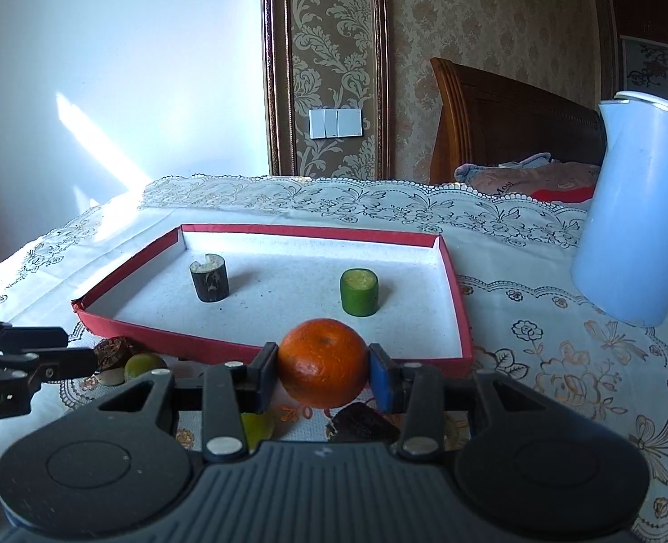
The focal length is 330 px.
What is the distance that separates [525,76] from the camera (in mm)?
1273

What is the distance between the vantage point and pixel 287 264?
1.169ft

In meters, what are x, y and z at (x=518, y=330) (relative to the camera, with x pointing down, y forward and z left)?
(0.050, 0.254, -0.159)

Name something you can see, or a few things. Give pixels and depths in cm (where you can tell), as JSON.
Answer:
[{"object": "dark cylinder", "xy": [209, 282], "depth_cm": 28.9}, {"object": "light blue kettle", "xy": [639, 208]}, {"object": "green cylinder", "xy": [360, 293], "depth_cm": 26.5}, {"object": "red-walled tray", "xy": [228, 350], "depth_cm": 20.6}]

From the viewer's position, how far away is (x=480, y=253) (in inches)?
14.88

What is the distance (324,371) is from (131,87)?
3.181 feet

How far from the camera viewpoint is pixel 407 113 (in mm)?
1089

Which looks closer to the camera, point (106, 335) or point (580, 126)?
point (106, 335)

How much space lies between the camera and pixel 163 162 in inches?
32.92

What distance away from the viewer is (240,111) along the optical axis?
2.744 feet

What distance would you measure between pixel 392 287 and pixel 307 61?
31.71 inches

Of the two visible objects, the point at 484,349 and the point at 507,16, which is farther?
the point at 507,16

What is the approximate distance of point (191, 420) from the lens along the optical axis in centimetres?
18.3

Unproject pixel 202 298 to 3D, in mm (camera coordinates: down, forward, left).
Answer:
(26, 298, 123)

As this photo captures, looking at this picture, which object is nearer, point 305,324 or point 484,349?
point 305,324

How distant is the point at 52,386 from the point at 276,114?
0.849m

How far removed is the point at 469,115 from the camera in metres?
1.068

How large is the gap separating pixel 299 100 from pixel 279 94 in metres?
0.064
